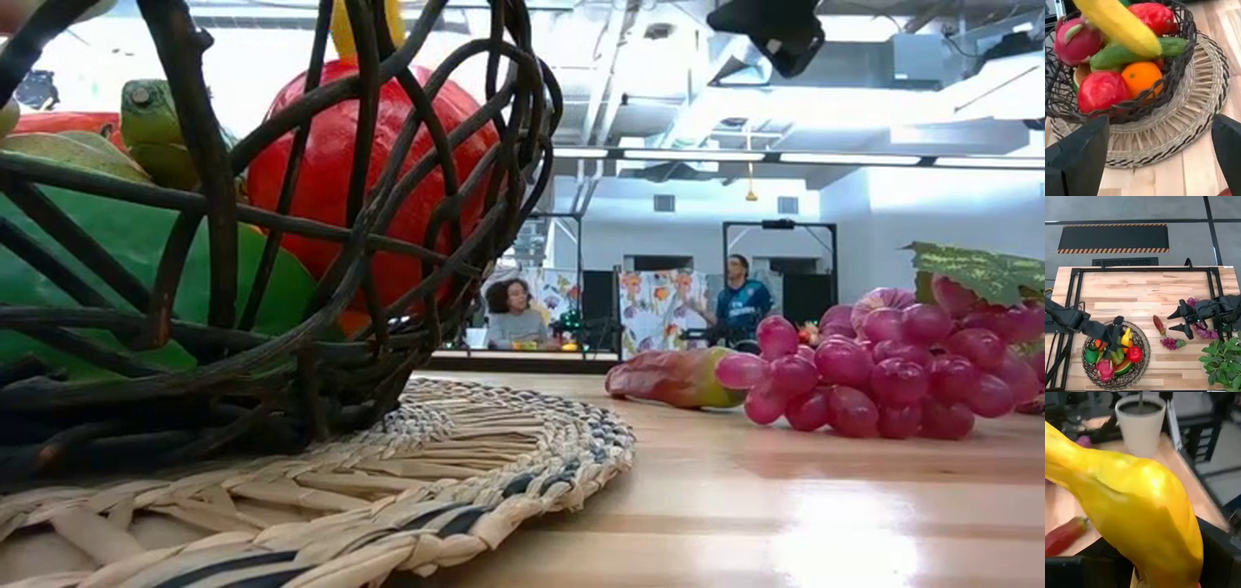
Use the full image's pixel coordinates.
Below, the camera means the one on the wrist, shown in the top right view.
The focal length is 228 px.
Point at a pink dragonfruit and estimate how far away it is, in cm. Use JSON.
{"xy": [1076, 41], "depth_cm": 41.3}
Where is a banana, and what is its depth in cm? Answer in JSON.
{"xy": [1106, 7], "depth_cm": 27.8}
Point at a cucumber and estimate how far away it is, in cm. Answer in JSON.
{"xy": [1131, 53], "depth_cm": 35.7}
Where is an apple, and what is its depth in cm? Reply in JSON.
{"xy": [1101, 91], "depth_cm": 32.5}
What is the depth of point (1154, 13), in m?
0.386
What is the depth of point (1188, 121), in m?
0.385
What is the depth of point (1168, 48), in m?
0.358
